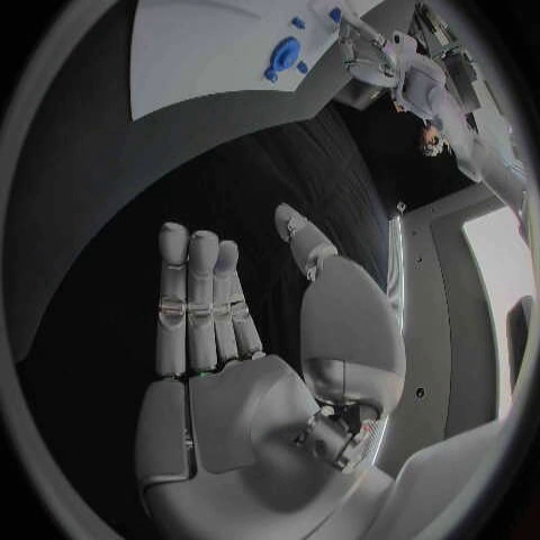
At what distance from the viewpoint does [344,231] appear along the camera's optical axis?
4.350 ft

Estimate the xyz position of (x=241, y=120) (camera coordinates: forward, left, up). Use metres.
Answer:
(0.297, 0.058, 0.287)

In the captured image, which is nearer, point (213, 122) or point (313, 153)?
point (213, 122)

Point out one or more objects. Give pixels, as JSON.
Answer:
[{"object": "board", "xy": [191, 57]}]

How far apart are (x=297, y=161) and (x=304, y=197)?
0.271m

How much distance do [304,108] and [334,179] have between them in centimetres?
110.6

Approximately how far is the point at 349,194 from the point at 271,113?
1.588 metres

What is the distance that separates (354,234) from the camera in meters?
1.468

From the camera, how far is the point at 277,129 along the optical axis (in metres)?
1.004

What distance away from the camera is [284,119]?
46.7 centimetres

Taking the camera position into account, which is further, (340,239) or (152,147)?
(340,239)

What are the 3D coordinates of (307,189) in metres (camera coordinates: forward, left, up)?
(1.074, -0.322, 0.491)

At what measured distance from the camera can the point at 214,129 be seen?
10.04 inches

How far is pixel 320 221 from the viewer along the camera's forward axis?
43.28 inches

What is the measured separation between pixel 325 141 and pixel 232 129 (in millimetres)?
1748

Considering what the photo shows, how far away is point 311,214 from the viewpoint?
104.4 centimetres

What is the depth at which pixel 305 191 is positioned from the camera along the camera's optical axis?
1051mm
